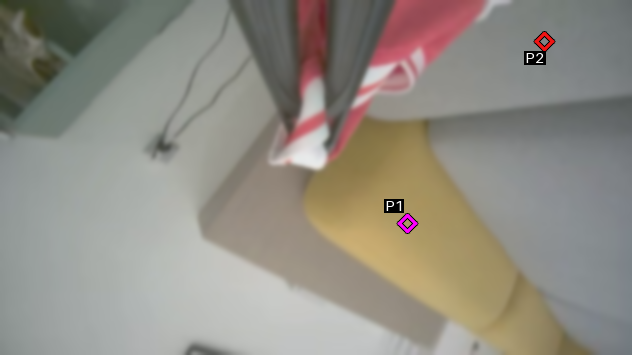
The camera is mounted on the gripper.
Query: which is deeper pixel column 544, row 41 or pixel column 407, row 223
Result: Pixel column 407, row 223
